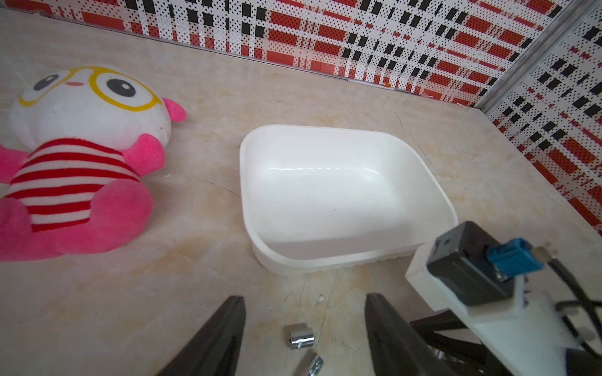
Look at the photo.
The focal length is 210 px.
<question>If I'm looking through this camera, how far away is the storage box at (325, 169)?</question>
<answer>13 inches.</answer>
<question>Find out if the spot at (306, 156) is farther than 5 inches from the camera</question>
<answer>Yes.</answer>
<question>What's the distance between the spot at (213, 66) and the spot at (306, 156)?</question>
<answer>11 inches.</answer>
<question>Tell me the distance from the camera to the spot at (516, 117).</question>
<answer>25 inches.</answer>
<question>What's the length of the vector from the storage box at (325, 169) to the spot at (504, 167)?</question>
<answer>18 inches.</answer>
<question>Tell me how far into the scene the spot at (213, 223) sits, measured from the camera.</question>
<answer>9 inches.</answer>
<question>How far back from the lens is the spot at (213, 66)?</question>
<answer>16 inches.</answer>
